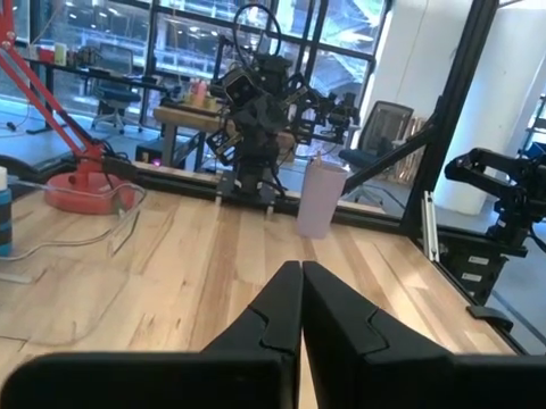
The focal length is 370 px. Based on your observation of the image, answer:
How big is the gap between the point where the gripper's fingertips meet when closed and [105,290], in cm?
37.2

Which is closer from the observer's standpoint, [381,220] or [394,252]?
[394,252]

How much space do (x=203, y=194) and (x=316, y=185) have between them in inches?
9.89

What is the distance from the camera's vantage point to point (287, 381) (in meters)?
0.035

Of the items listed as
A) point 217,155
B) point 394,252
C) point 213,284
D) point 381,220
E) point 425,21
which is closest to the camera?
point 213,284

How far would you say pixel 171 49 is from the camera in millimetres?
4016

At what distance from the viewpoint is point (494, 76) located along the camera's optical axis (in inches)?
148.67

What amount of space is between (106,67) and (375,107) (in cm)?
297.7

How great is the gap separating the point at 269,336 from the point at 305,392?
12.11 inches

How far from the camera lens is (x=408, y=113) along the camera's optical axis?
152.58 inches

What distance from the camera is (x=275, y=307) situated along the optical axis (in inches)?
2.90

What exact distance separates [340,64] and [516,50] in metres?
1.772

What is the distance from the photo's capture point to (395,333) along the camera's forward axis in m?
0.064

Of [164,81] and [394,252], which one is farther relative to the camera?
[164,81]

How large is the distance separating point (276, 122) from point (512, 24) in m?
4.230

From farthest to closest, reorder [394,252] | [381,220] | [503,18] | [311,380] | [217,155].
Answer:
[503,18]
[381,220]
[394,252]
[217,155]
[311,380]

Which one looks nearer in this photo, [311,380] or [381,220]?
[311,380]

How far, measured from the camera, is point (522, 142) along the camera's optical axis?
153.09 inches

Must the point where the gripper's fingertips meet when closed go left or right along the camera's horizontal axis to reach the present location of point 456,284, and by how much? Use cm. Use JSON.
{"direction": "right", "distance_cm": 29.9}

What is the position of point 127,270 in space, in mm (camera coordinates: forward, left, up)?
(460, 182, -83)

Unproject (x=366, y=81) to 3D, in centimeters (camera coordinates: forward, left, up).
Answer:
(426.6, -108.6, 143.0)

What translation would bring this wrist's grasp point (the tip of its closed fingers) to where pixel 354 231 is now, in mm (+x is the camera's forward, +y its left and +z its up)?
(661, -159, -36)

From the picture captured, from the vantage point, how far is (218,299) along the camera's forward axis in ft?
1.446

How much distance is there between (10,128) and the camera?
3.830 metres

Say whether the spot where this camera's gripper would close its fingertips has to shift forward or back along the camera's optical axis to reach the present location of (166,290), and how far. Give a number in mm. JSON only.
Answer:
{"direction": "forward", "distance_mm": 328}

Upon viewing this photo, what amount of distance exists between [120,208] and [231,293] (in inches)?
10.50

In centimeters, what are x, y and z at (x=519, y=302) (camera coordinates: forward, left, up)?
(245.0, -166.1, -66.3)
